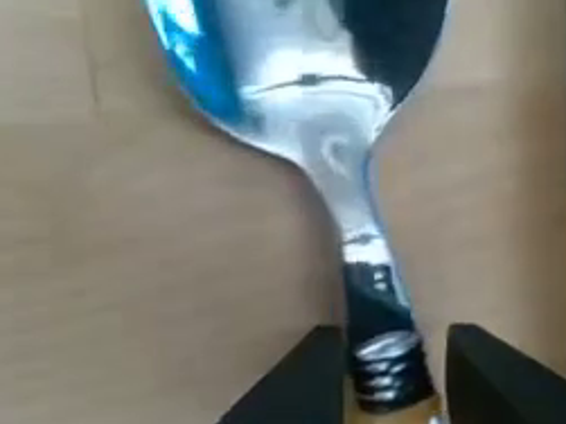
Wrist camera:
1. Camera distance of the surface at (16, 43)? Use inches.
The surface at (16, 43) is at a depth of 3.7 inches.
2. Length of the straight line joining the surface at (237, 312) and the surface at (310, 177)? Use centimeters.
The distance of the surface at (237, 312) from the surface at (310, 177) is about 2.1 centimeters.
